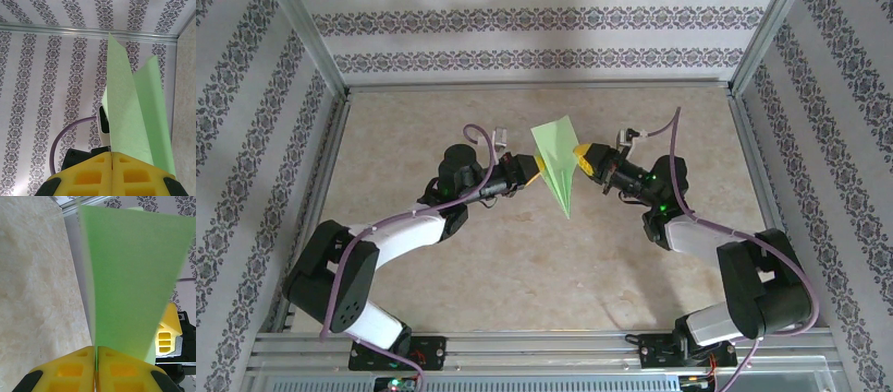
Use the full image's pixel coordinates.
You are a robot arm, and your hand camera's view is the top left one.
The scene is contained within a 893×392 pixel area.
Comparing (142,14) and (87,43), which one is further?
(87,43)

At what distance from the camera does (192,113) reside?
1.648ft

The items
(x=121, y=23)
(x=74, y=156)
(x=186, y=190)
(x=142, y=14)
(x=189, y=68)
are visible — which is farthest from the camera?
(x=121, y=23)

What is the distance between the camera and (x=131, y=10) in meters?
0.64

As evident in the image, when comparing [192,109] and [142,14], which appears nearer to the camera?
[192,109]

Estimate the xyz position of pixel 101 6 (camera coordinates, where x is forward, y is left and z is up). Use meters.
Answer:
(0.642, -0.013, 0.368)

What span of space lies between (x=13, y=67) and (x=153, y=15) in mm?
722

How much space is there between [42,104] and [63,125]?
0.15 m

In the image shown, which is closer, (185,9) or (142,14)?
(185,9)

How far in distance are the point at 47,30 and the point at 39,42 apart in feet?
0.24

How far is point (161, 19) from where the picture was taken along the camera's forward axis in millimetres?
666

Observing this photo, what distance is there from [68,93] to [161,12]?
544 mm

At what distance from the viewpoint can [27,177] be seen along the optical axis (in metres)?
0.80

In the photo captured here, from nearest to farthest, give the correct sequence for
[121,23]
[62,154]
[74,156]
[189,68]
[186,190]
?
[74,156]
[186,190]
[189,68]
[121,23]
[62,154]

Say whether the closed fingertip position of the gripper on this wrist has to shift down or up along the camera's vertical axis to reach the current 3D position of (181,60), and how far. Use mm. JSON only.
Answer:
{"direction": "up", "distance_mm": 192}

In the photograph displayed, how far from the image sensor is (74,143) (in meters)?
0.78

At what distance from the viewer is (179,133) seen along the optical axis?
59.0 centimetres

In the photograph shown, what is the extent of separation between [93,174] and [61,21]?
0.83 meters

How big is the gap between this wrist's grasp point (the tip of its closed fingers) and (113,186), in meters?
0.03

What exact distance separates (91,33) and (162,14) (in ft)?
1.13

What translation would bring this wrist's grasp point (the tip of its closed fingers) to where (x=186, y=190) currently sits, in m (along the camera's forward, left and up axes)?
(0.396, -0.277, -0.262)

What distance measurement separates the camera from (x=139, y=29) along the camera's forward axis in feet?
2.48

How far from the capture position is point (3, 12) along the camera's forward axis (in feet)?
2.54

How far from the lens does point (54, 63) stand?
841mm

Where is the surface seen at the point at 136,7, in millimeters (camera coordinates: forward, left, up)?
(615, -152, 354)

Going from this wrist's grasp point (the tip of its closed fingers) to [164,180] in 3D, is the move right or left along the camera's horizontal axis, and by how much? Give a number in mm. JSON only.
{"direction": "right", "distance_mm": 18}

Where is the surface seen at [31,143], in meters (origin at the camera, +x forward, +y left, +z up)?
(0.810, 0.323, -0.226)
